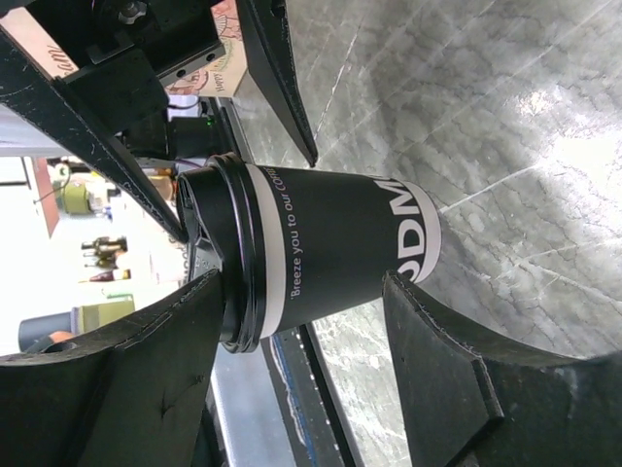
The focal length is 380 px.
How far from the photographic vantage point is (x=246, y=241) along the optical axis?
13.8 cm

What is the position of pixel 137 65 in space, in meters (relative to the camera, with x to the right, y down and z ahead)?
(-0.090, -0.083, 0.190)

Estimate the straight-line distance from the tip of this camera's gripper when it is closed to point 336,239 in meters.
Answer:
0.023

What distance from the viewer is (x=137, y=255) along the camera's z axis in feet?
8.845

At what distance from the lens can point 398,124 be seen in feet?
0.726

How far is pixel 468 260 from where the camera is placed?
0.185 meters

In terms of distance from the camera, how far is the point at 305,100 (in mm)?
323

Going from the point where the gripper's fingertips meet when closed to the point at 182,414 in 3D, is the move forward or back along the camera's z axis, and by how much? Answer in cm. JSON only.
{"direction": "back", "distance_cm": 4.7}

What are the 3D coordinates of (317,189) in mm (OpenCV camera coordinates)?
(0, -18, 166)

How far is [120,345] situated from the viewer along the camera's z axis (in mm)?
76

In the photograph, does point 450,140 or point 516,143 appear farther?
point 450,140

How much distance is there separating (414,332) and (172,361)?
0.064 metres

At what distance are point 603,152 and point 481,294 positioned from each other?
0.079m

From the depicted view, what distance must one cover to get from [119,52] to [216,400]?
79.4cm

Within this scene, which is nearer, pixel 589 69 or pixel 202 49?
pixel 589 69

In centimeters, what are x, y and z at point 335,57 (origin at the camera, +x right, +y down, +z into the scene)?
(1.3, -12.5, 27.5)

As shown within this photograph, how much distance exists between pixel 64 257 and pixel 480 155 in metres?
3.073

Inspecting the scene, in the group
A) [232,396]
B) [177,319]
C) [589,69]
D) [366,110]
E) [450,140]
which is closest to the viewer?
[177,319]

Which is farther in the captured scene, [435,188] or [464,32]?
[435,188]

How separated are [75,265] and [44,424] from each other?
306.1 cm

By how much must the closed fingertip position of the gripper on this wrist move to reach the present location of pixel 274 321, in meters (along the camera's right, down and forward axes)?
(-0.012, 0.017, 0.003)

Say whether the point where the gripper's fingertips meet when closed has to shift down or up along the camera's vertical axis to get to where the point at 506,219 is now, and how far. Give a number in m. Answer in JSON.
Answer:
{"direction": "up", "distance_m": 0.024}

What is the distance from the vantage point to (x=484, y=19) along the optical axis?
166 millimetres

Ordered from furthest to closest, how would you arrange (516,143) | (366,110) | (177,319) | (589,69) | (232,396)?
(232,396)
(366,110)
(516,143)
(589,69)
(177,319)

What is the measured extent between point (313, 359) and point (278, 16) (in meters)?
0.291

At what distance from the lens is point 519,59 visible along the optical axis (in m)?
0.153

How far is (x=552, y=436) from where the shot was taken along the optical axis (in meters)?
0.048
